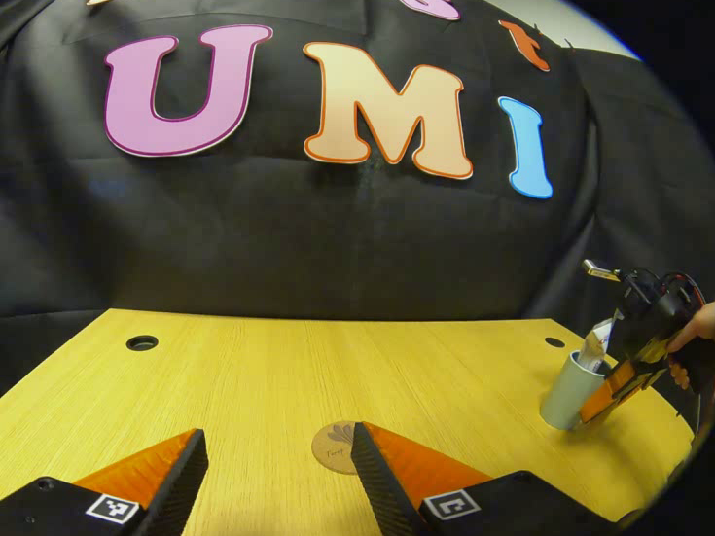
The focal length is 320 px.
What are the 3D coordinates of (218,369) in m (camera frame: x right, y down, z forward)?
(-0.180, 0.152, 0.361)

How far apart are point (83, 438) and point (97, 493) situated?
0.25m

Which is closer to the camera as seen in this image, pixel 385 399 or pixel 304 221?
pixel 385 399

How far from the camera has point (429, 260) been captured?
0.62m

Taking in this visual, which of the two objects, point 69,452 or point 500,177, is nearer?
point 69,452

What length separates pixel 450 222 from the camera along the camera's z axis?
609 millimetres

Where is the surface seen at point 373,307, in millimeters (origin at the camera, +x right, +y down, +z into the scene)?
(32, 89, 616)

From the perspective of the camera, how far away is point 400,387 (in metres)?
0.39

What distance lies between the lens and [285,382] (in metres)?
0.36

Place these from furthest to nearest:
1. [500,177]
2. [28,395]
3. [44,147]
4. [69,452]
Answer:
[500,177], [44,147], [28,395], [69,452]

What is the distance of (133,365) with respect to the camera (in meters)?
0.32

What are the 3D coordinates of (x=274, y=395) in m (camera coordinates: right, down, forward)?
(-0.092, 0.171, 0.330)

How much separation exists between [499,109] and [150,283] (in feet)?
2.86

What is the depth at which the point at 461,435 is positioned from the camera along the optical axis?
296 mm

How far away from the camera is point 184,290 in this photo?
0.50 meters

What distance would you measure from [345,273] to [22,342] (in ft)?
2.33

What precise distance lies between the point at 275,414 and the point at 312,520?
150mm

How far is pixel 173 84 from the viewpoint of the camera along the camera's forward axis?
0.38m

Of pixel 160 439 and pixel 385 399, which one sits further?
pixel 385 399

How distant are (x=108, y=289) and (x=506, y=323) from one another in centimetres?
87.7

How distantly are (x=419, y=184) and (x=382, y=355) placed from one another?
1.165 ft

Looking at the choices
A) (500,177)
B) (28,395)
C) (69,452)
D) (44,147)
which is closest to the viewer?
(69,452)

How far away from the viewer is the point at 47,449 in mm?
128
